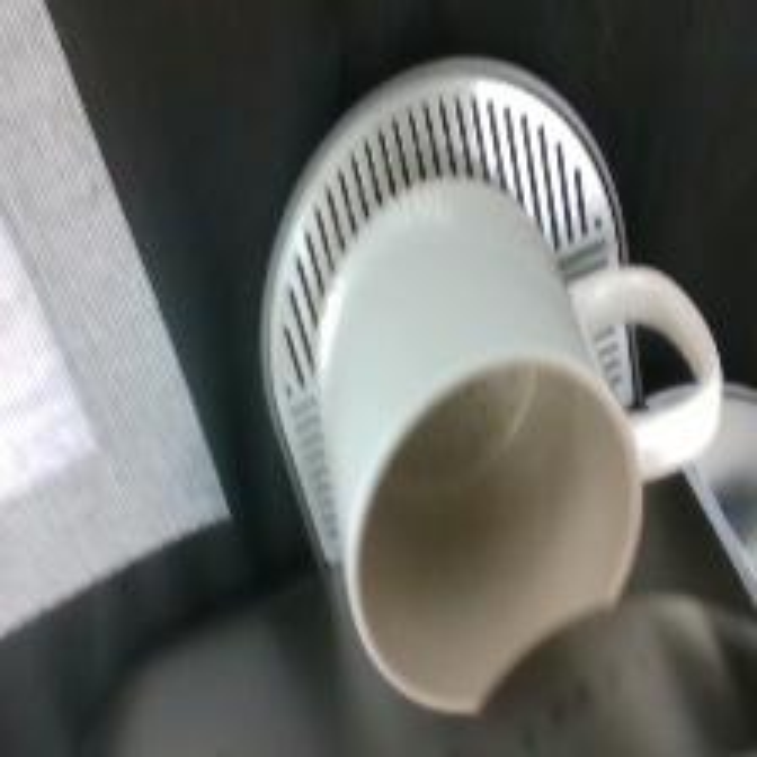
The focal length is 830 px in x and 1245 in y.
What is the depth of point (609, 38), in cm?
32.7
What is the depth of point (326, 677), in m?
0.334
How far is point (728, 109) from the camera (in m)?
0.346
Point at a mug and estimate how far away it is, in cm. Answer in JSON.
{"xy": [488, 471], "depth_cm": 34.2}
